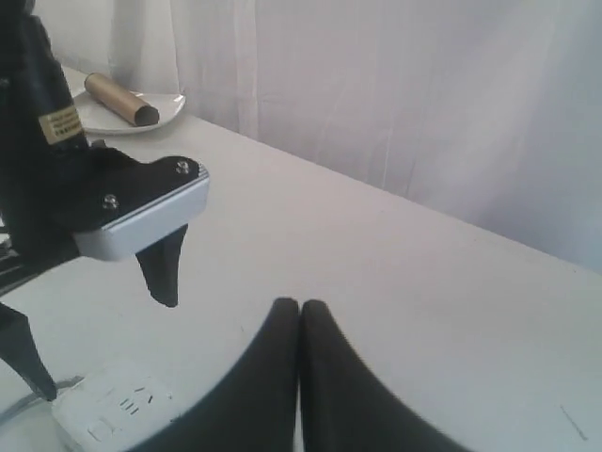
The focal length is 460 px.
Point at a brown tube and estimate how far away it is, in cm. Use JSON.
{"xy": [118, 99], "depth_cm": 86.4}
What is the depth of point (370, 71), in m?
0.70
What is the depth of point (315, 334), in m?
0.10
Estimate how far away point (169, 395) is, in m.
0.38
